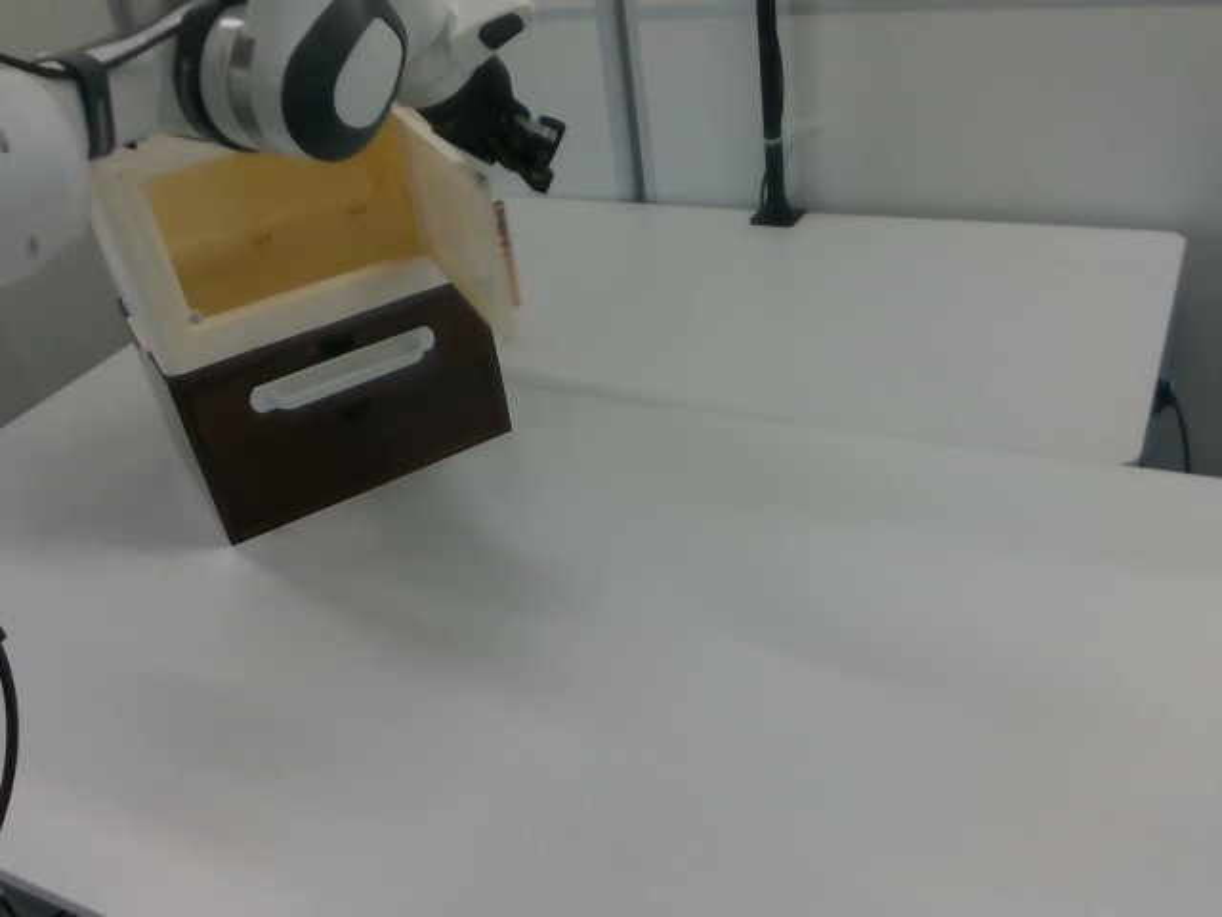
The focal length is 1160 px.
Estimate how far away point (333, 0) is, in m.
0.730
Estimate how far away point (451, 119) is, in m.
0.884
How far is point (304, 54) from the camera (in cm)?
72.1
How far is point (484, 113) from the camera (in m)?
0.888
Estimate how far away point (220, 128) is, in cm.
77.6
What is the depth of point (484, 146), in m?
0.957
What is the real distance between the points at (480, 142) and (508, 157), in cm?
2.6
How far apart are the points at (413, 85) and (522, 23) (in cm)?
9.0
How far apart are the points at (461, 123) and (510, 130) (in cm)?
4.8
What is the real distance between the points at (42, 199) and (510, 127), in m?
0.413
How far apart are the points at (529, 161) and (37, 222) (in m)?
0.472
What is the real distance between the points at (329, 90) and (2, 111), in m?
0.210
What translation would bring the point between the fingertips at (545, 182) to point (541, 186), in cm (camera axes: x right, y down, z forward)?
-0.3, 0.7, -1.4
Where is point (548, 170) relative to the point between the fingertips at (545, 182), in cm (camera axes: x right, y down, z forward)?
0.5, -0.5, -2.2
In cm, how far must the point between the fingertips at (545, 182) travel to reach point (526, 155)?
5.1
